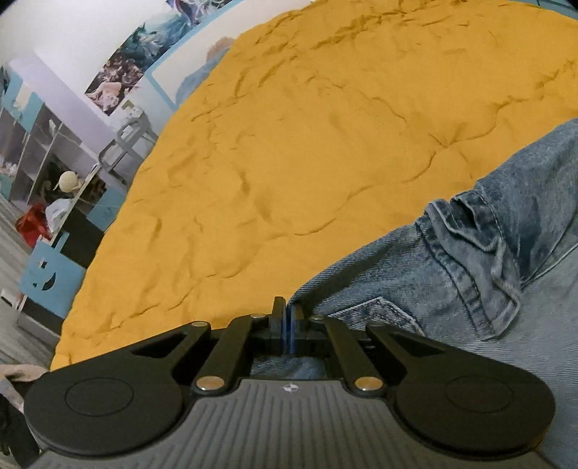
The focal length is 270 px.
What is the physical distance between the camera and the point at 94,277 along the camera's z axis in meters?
0.473

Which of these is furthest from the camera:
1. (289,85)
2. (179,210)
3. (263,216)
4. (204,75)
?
(204,75)

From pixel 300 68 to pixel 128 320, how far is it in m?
0.713

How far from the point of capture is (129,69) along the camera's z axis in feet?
4.373

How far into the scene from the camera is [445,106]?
23.4 cm

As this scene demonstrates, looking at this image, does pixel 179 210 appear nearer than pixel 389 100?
No

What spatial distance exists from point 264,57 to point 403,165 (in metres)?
0.916

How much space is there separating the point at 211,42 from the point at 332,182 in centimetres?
160.7

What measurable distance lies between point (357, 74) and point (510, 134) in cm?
32.3

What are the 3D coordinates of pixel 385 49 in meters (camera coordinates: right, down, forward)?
(0.184, -0.383, 0.419)

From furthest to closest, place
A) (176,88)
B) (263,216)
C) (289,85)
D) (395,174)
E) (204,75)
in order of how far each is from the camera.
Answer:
(176,88) > (204,75) > (289,85) > (263,216) > (395,174)

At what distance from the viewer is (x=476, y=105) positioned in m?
0.208

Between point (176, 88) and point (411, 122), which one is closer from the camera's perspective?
point (411, 122)

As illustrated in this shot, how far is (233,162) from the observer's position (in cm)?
43.6

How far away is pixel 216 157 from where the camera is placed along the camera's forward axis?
19.71 inches

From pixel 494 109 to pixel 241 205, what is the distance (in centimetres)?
31.2

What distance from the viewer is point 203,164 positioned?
52.0cm

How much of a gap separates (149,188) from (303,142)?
47.7cm

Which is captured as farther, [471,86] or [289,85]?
[289,85]

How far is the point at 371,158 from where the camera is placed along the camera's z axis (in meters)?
0.252

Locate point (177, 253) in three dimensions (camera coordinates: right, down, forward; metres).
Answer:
(-0.161, 0.017, 0.351)

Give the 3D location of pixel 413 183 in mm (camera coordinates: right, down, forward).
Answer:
(99, -48, 205)

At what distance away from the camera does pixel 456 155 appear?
194 millimetres
